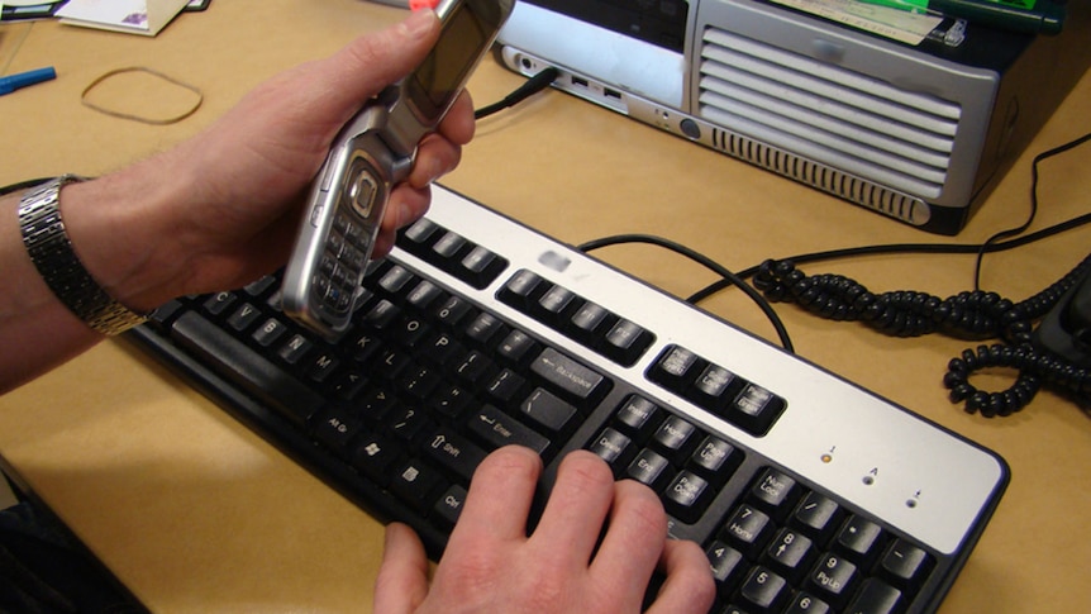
Of the computer vent grille @ (827, 114) and the rubber band, which one is farther from the camera?
1) the computer vent grille
2) the rubber band
2
length the rubber band please
1) 75 millimetres
2) 131 millimetres
1
Say how far the computer vent grille @ (827, 114) is from the wristwatch @ (67, 261).
1) 779 millimetres
2) 372 millimetres
2
